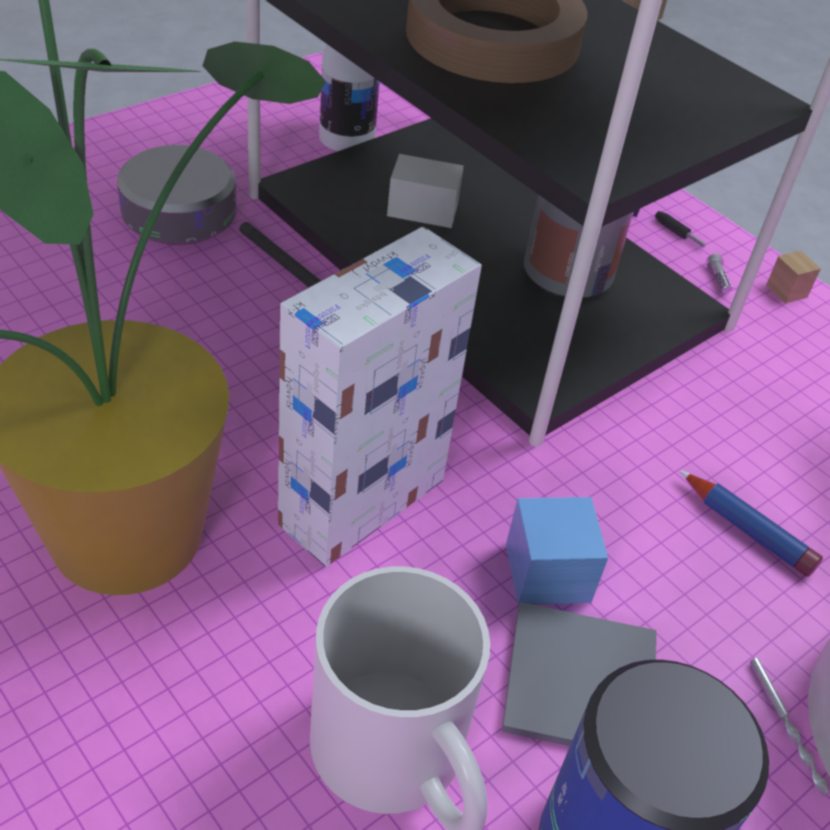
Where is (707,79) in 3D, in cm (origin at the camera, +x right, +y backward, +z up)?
(18.1, -66.8, 20.8)

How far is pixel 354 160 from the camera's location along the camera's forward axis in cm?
86.0

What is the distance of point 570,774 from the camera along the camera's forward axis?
0.445m

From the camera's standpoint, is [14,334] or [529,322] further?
[529,322]

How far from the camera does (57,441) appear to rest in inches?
19.86

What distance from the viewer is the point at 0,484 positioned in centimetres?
61.8

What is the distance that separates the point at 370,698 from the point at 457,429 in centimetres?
20.1

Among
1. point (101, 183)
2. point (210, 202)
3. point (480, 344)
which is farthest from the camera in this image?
point (101, 183)

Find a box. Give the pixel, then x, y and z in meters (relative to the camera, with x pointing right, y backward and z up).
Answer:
(370, 389), at (-0.021, -0.523, 0.012)

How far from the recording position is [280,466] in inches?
22.78

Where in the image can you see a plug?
[677, 227]

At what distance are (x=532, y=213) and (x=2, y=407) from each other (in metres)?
0.454

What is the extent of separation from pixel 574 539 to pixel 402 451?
104mm

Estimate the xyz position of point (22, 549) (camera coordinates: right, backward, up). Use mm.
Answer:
(-214, -588, -73)

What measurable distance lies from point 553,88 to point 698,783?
406 mm

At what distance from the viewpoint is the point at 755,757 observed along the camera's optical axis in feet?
1.385

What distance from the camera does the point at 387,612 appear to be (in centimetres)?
51.3

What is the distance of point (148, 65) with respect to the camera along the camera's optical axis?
2.199 meters

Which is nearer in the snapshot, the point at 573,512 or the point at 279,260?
the point at 573,512
